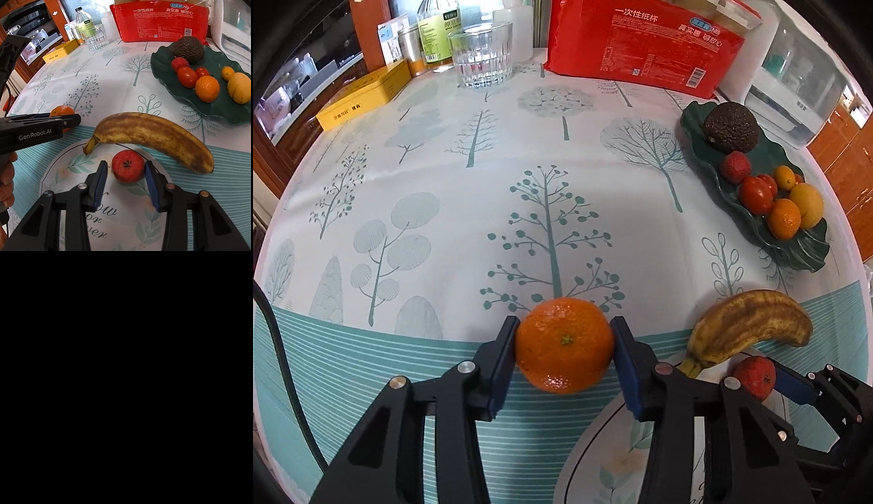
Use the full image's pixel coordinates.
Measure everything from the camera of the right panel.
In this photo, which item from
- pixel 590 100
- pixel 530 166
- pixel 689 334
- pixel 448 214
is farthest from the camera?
pixel 590 100

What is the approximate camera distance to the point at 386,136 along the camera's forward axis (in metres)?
0.194

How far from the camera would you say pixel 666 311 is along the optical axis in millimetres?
136

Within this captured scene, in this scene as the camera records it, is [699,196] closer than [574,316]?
No

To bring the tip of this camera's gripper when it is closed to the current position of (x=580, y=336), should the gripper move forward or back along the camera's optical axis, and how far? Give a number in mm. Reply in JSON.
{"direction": "back", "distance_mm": 36}

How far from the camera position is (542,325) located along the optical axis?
9.7 cm

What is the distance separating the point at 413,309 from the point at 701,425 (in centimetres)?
19.7

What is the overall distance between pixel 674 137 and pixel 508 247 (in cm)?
20.9

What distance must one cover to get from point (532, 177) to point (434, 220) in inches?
3.12

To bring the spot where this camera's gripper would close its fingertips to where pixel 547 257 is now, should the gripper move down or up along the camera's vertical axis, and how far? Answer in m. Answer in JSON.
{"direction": "up", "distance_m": 0.038}

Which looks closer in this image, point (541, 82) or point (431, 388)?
point (431, 388)

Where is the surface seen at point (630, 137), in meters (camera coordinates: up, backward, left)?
(0.121, -0.200, -0.066)

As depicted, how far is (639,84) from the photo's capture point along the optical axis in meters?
0.262

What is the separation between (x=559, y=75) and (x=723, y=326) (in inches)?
13.39

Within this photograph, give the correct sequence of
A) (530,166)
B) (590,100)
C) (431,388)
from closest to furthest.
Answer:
(431,388), (530,166), (590,100)

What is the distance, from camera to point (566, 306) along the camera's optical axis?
10.3 centimetres

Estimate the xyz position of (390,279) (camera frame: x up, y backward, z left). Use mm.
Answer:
(-12, -132, 117)

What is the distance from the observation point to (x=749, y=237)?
16.4 centimetres

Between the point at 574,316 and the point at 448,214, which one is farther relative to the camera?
the point at 448,214

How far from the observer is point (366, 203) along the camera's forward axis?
155mm

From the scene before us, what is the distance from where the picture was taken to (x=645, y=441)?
10.4 cm

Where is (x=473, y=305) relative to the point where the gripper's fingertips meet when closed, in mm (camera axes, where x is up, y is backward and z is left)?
(10, 0, 51)

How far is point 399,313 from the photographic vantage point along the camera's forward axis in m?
0.124

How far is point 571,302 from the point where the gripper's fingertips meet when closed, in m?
0.031

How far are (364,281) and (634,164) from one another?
0.233 meters

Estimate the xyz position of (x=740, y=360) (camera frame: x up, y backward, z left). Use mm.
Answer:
(-70, -123, -127)

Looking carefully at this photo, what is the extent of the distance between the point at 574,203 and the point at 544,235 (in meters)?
0.034
